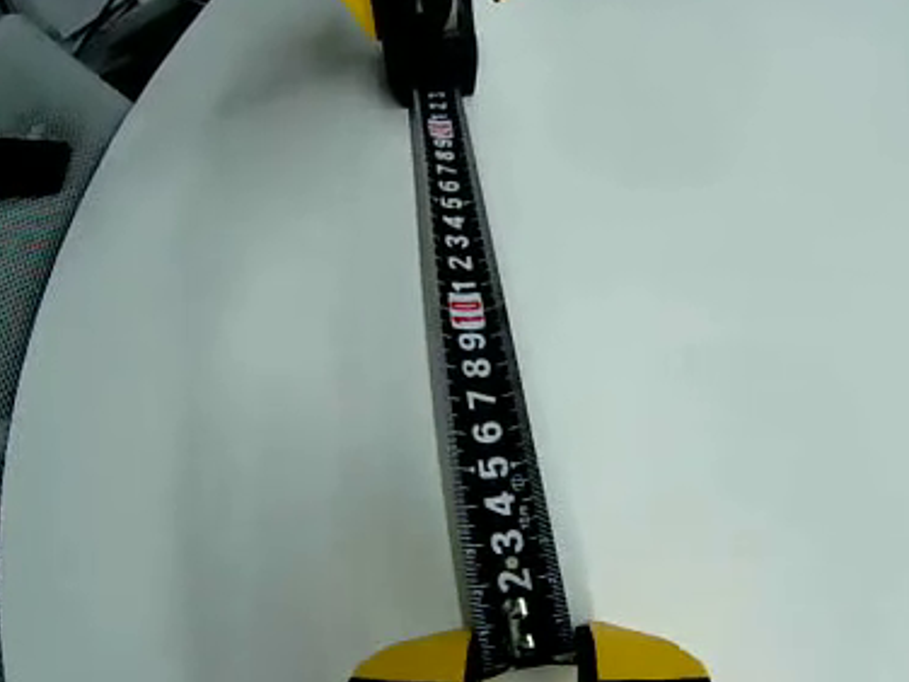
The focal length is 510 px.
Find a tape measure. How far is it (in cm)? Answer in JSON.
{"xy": [501, 521], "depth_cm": 12.6}
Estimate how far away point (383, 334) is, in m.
0.167
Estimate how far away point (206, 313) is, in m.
0.173
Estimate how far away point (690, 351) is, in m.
0.163
